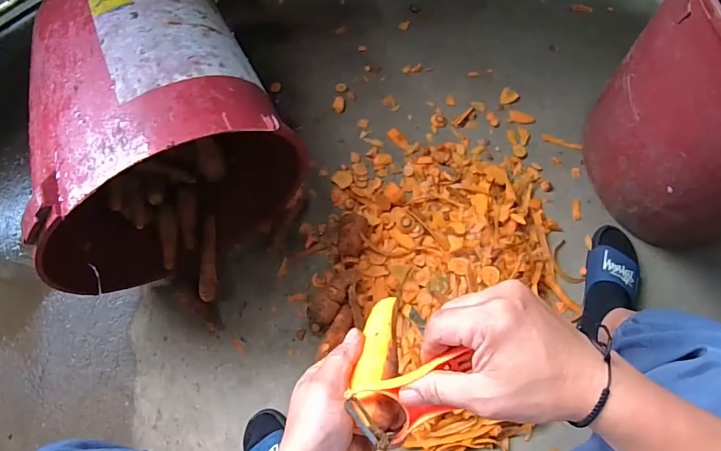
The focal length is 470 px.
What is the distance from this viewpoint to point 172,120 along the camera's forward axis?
52.0 centimetres

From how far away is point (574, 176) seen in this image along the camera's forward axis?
857 millimetres

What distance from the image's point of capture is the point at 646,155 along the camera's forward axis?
627 millimetres

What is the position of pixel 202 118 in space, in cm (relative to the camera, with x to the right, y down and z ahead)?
(-19.0, -13.5, 53.4)

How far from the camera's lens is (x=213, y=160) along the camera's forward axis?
83.5 centimetres

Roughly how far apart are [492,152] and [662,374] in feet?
1.94

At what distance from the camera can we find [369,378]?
1.079ft

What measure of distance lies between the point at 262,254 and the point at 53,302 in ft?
1.66

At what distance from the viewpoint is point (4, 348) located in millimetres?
831

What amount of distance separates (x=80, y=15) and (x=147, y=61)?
19.8cm

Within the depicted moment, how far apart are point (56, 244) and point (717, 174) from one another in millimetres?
1080

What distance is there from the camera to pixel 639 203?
716 millimetres

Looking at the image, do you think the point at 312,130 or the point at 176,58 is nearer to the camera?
the point at 176,58

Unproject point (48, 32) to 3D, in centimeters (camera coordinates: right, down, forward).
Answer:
(-51.7, -35.3, 60.7)

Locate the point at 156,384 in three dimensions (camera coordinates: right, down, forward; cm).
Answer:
(-39.8, 29.0, 79.7)

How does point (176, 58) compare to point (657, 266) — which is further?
point (657, 266)

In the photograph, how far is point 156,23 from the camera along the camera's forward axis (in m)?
0.59

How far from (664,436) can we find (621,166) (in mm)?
602

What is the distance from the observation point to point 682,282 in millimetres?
747

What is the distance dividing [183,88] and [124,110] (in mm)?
80
